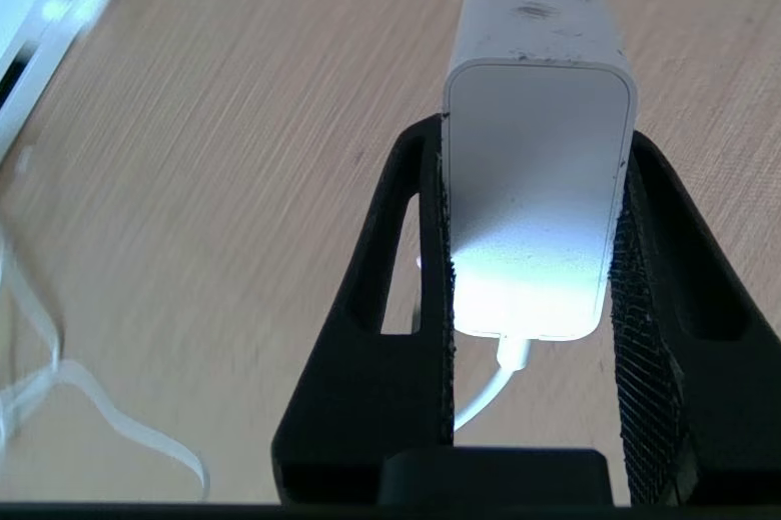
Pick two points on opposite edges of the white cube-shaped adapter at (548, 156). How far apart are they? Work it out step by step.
Physical size: about 2.9 cm
Edge pixels: (443, 151), (626, 160)
Apparent size = sqrt((626 - 443)^2 + (160 - 151)^2) = 183 px
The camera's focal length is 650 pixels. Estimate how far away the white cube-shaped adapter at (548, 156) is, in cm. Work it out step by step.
Depth = focal length * physical size / apparent size = 650 * 2.9 / 183 = 10.3 cm
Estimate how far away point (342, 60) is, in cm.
32.5
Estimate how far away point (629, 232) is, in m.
0.101
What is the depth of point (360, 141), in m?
0.317
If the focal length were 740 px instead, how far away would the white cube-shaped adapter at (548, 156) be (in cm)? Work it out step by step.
Depth = focal length * physical size / apparent size = 740 * 2.9 / 183 = 11.7 cm
